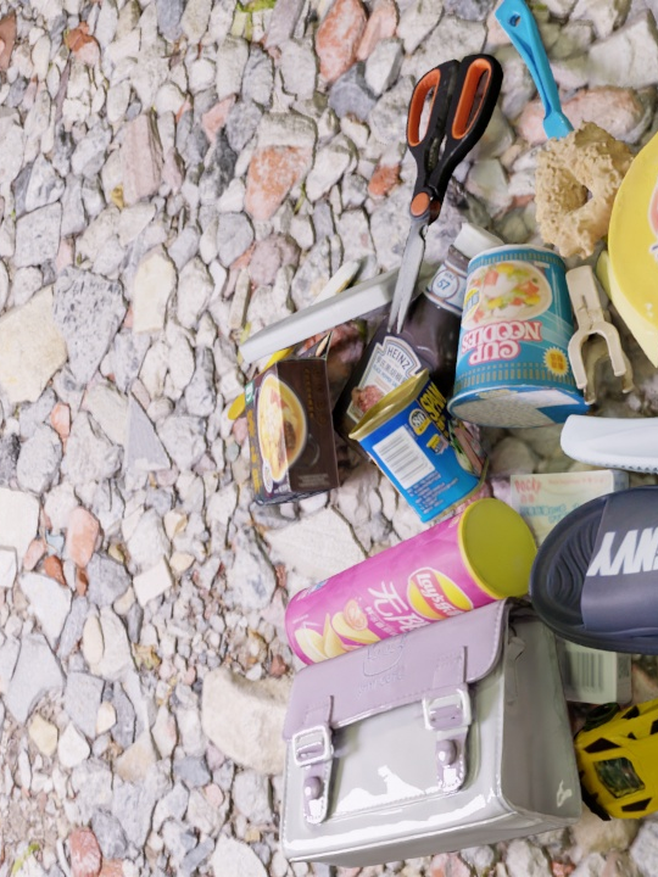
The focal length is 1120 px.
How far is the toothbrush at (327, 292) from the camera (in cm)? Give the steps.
Opposite edges: (360, 259), (231, 421)
Actual size parallel to the image plane ≈ 18.0 cm
Size in pixels = √((360 − 231)² + (421 − 259)²) = 207 px
Distance = focal length × actual size / size in pixels = 1120 × 18.0 / 207 = 97.4 cm
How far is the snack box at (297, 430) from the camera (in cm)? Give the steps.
Opposite edges: (286, 349), (297, 499)
Actual size parallel to the image plane ≈ 12.2 cm
Size in pixels = √((297 − 286)² + (499 − 349)²) = 150 px
Distance = focal length × actual size / size in pixels = 1120 × 12.2 / 150 = 91.1 cm
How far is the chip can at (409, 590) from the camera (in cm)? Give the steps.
Opposite edges: (283, 621), (535, 539)
Actual size parallel to the image plane ≈ 19.3 cm
Size in pixels = √((535 − 283)² + (621 − 539)²) = 265 px
Distance = focal length × actual size / size in pixels = 1120 × 19.3 / 265 = 81.6 cm
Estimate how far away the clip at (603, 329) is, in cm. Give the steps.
Opposite edges: (583, 265), (624, 391)
Actual size parallel to the image plane ≈ 8.8 cm
Size in pixels = √((624 − 583)² + (391 − 265)²) = 133 px
Distance = focal length × actual size / size in pixels = 1120 × 8.8 / 133 = 74.1 cm
